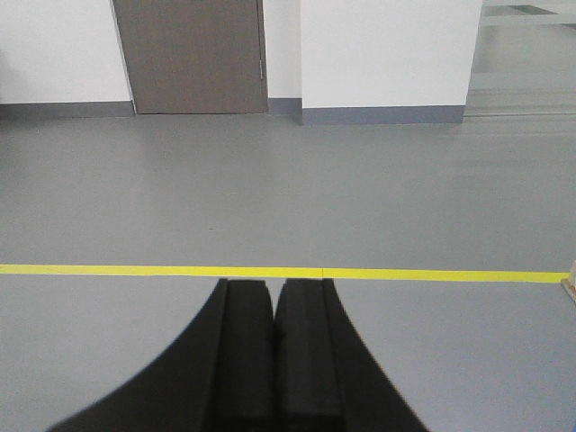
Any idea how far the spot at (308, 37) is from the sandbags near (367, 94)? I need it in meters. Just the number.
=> Not found
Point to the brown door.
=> (193, 54)
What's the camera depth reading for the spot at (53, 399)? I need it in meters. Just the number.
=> 1.12
